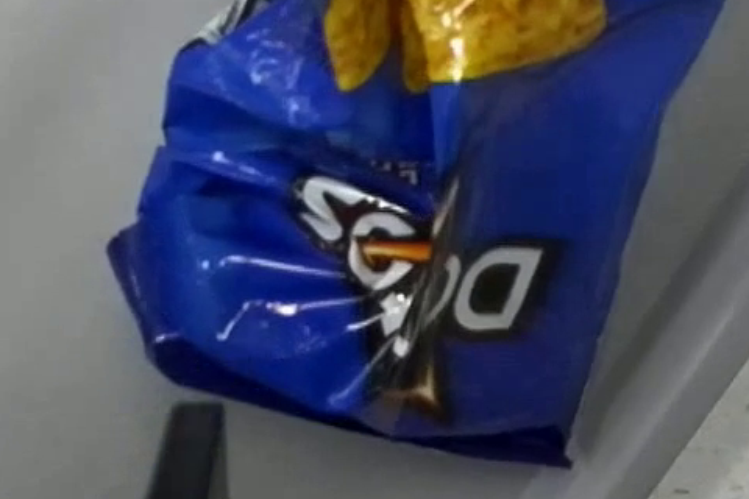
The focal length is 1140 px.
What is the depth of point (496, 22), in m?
0.186
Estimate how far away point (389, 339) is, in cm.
21.8
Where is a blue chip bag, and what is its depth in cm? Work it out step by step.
Position in the image: (367, 250)
Endpoints: (184, 47), (656, 136)
Size in pixels = √((656 - 184)² + (136 - 47)²) = 480 px
True size ≈ 9.2 cm
Distance = focal length × true size / size in pixels = 1140 × 9.2 / 480 = 21.9 cm
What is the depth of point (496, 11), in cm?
18.6
